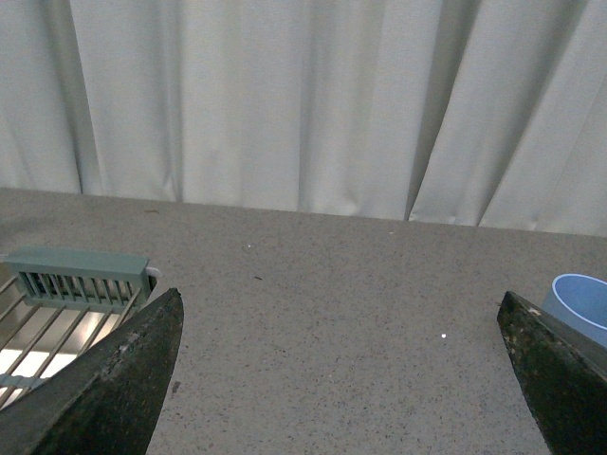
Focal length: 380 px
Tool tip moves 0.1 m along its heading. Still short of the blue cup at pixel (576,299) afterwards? yes
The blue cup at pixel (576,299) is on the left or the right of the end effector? right
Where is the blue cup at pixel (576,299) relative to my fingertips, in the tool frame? right 0.286 m; down 0.194 m; forward 0.237 m
